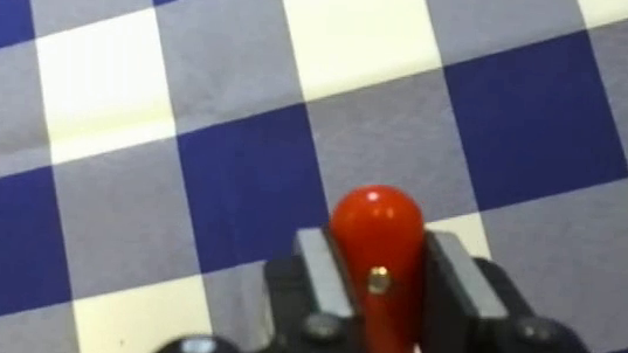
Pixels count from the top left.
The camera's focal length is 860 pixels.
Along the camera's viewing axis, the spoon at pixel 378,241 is 17 centimeters out.
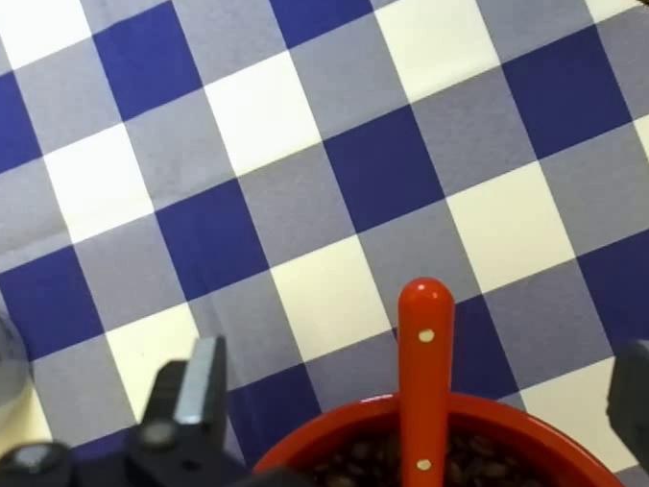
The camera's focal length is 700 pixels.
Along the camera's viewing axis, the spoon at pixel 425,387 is 23 centimeters out.
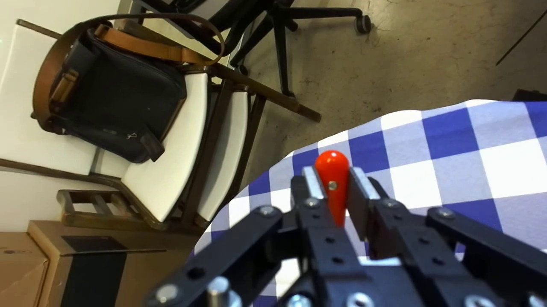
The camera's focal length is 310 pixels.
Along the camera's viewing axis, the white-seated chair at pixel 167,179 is 94 centimeters out.
